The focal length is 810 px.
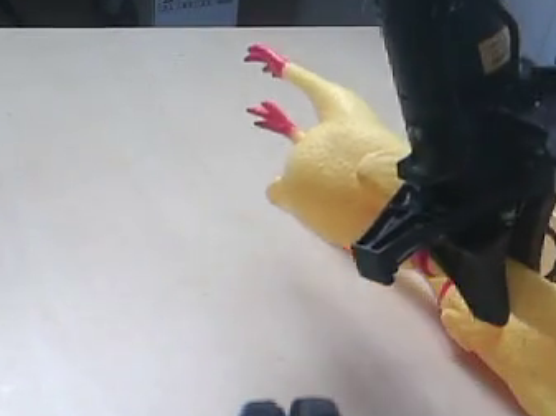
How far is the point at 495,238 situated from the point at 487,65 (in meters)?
0.092

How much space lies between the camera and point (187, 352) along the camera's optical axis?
543mm

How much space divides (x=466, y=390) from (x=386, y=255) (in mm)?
191

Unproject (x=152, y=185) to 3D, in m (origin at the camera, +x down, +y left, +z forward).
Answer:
(-0.019, 0.110, 0.715)

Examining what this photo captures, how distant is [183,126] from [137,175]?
115mm

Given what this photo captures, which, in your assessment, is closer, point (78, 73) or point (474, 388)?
point (474, 388)

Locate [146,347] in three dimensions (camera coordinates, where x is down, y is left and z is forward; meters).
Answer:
(0.093, 0.088, 0.540)

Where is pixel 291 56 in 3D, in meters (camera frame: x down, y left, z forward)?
(-0.189, -0.017, 1.030)

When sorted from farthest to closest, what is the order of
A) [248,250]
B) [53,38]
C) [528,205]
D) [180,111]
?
[53,38]
[180,111]
[248,250]
[528,205]

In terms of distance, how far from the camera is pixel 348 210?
0.495 m

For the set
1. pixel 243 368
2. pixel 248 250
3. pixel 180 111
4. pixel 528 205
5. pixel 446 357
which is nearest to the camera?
pixel 528 205

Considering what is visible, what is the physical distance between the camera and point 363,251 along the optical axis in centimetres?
41.9

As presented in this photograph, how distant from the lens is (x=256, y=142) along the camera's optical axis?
81.7 centimetres

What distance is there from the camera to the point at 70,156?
2.413 feet

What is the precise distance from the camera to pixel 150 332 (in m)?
0.553

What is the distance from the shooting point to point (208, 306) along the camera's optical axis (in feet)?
1.926

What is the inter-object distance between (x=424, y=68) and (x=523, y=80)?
49 mm

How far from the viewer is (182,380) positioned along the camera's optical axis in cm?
52.1

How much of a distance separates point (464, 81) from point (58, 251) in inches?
14.19

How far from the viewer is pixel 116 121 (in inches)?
31.67

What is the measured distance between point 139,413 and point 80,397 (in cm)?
3.8

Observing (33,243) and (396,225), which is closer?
(396,225)

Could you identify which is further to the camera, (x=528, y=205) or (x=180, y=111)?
(x=180, y=111)
